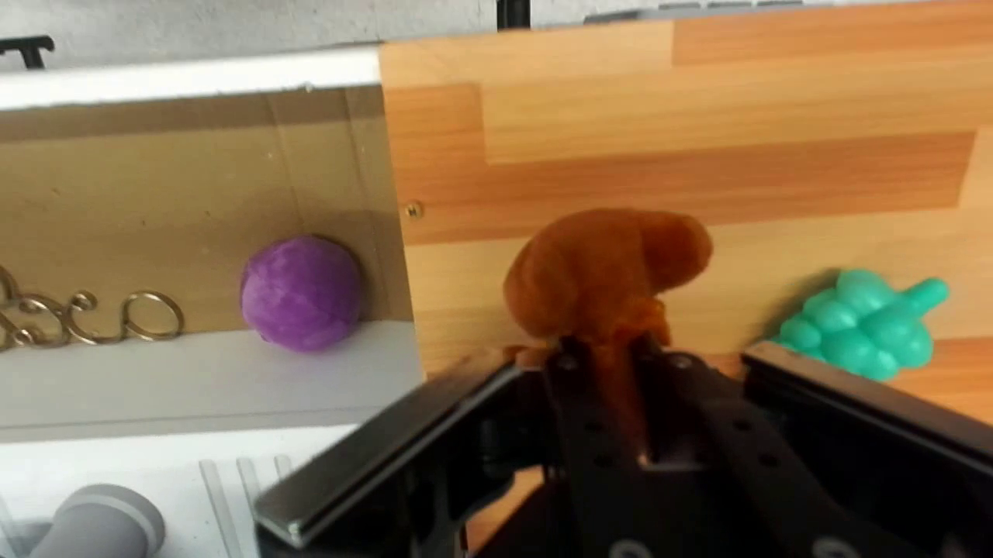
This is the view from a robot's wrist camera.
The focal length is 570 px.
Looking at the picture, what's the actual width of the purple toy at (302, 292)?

Approx. 68 mm.

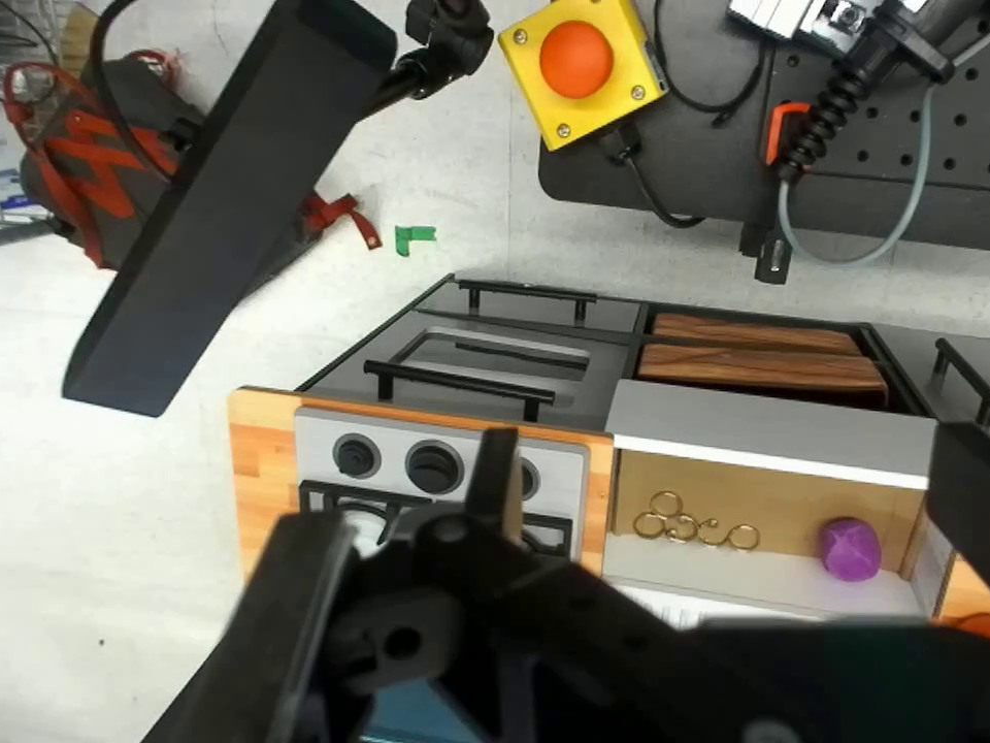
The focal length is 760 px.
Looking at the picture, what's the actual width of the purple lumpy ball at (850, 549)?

Approx. 62 mm.

